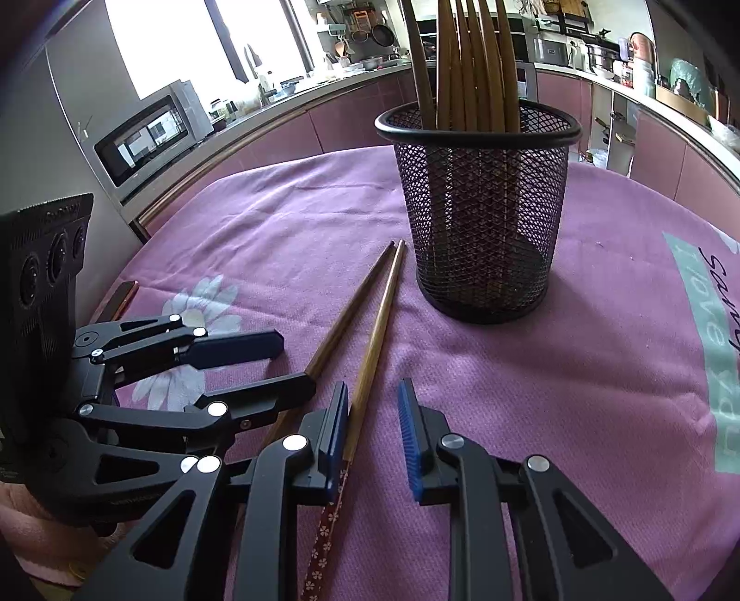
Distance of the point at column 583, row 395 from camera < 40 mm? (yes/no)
no
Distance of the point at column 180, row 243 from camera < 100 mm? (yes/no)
no
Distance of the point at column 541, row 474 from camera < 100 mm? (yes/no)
yes
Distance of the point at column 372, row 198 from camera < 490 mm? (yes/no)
yes
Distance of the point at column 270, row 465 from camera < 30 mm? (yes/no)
no
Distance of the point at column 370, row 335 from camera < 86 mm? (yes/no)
no
